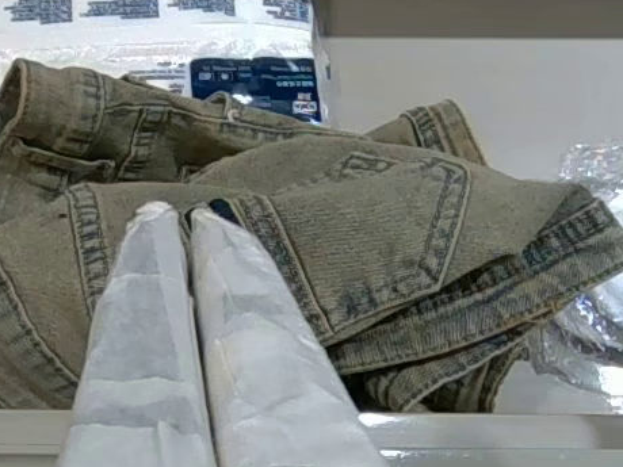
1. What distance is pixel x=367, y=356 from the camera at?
I'd say 14.0 inches.
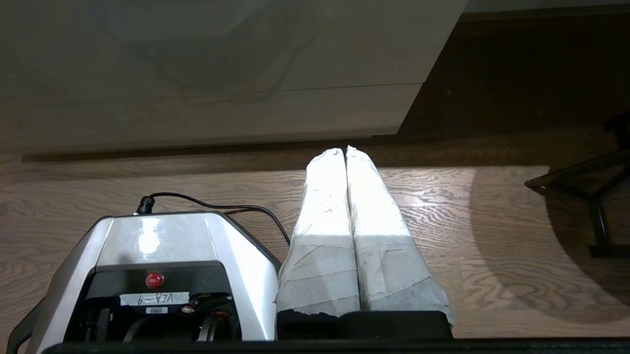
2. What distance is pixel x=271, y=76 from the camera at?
I'd say 22.0 inches.
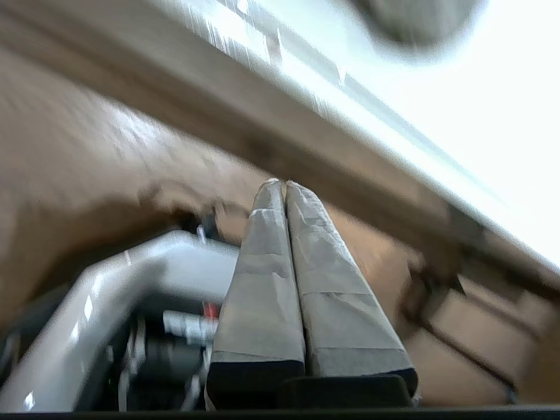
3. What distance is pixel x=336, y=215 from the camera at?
I'd say 43.5 inches.
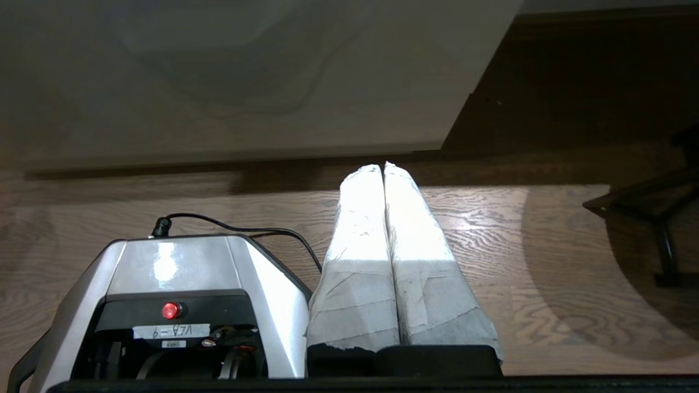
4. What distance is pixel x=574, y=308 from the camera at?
I'd say 31.2 inches.
